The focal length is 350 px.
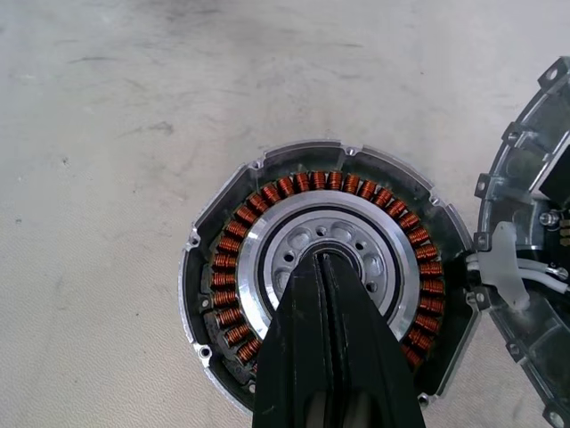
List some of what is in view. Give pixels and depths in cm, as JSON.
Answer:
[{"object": "squat dark copper-wound motor housing", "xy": [331, 204], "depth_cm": 11.0}]

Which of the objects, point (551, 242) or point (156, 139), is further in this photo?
point (156, 139)

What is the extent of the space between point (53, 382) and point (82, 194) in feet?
0.234

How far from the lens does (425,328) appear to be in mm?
107

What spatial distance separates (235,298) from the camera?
11.2 centimetres

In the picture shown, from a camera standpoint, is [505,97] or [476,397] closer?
[476,397]

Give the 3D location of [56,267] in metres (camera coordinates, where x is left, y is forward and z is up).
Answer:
(0.086, 0.136, -0.021)

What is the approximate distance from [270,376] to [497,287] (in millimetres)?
71

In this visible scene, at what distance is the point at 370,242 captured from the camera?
0.357 ft

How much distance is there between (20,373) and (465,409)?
6.09 inches

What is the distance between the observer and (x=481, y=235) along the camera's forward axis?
104 millimetres

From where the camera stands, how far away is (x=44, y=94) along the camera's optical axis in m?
0.166

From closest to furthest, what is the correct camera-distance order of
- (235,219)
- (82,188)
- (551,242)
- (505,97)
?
(551,242), (235,219), (82,188), (505,97)

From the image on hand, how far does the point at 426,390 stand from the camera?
9.9 cm

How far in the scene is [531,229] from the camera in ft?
0.298

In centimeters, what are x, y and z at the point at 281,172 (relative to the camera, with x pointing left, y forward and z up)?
(-0.1, 11.7, 1.3)

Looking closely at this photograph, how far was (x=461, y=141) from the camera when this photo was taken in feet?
0.553

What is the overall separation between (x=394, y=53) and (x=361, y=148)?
0.104m
